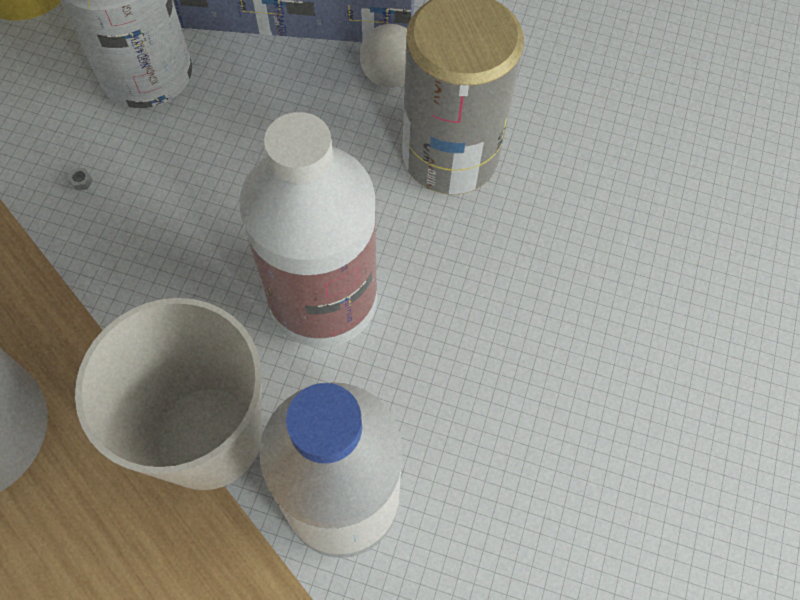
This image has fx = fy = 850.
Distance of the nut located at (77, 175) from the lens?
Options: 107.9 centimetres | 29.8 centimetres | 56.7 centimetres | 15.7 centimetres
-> 56.7 centimetres
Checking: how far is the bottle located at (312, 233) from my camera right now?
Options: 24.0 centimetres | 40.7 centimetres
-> 40.7 centimetres
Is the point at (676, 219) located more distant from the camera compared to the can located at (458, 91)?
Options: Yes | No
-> Yes
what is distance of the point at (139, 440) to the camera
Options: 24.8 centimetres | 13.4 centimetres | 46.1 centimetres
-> 46.1 centimetres
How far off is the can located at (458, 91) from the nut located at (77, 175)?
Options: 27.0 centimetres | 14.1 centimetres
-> 27.0 centimetres
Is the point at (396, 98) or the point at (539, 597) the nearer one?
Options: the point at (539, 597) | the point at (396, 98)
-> the point at (539, 597)
